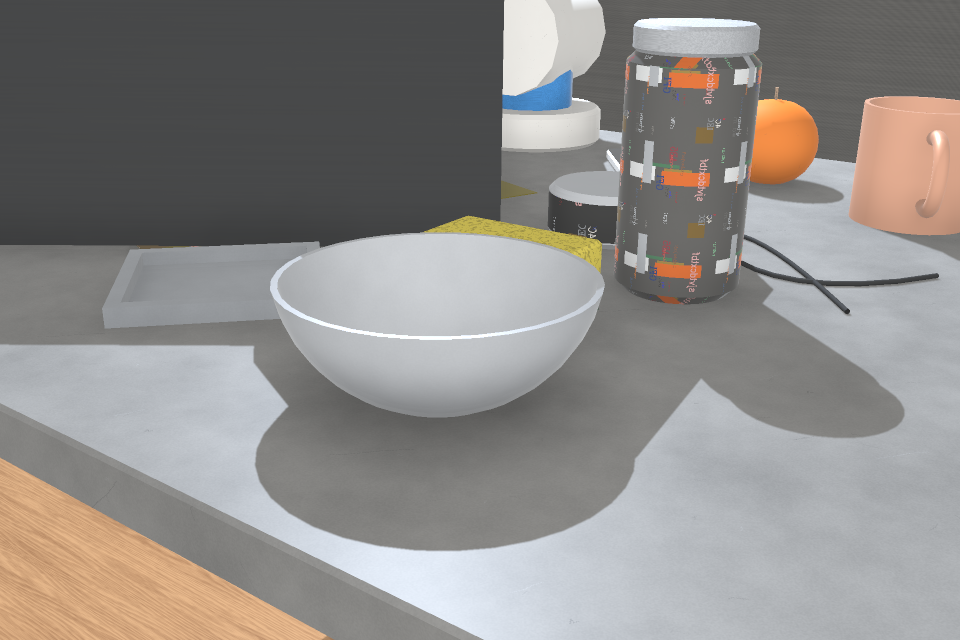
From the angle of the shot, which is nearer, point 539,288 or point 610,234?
point 539,288

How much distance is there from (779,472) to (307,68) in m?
0.382

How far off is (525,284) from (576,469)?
0.128m

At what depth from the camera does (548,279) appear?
0.477 metres

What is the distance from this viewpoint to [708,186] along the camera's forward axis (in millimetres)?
529

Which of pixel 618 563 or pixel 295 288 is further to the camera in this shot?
pixel 295 288

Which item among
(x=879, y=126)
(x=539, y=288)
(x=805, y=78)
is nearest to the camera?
(x=539, y=288)

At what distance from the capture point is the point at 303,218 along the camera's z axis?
0.646 metres

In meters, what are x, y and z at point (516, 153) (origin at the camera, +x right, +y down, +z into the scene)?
(0.034, -0.157, 0.945)

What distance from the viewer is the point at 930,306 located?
0.559m

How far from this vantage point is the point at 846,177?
863 mm

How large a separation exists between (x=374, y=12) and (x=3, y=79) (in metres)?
0.231

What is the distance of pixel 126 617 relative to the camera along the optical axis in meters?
1.371

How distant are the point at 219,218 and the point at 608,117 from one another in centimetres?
73.1

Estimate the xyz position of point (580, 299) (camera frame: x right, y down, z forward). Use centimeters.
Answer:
(4.5, -0.9, 45.1)

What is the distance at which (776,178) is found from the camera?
81.3cm

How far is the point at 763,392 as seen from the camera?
1.479ft
